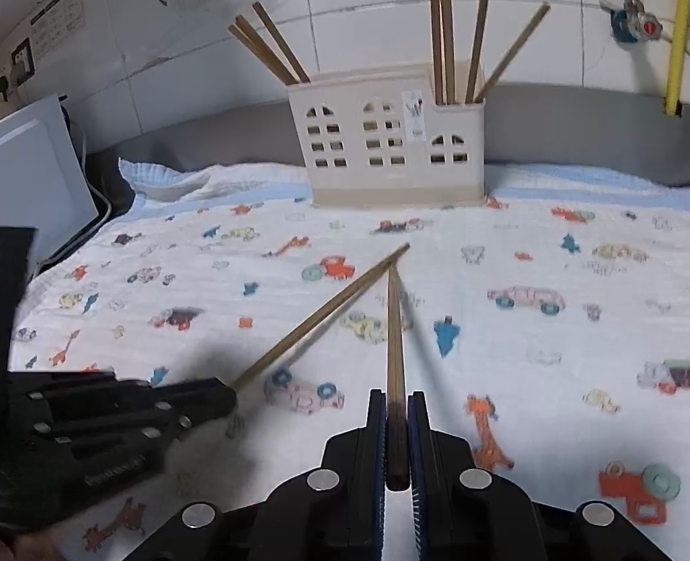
### So is the holder at [393, 147] further from the camera than 88cm, would you say? True or false?
false

### Please compare the surface at [557, 517] and the surface at [171, 6] and say which is nearer to the camera. Reply in plain English.
The surface at [557, 517] is nearer.

### Please report the distance between the lens and the surface at [383, 13]. [centimeters] Reply in plain English.
It's 40.4cm away.

### Judging from the image, how far is the surface at [383, 13] from the holder at [393, 147] (centimeters)? Reply in plain English.
Around 19.4cm, point to point.

### Judging by depth only, is the surface at [358, 398] nearer to the viewer than the surface at [325, 281]? True or false?
true

### Would you say the surface at [621, 119] sits under 30cm away from the camera? True or false?
false

### How far away from the viewer does the surface at [334, 39] sit (centimeters)? Reply in plain English.
43.8cm, roughly.

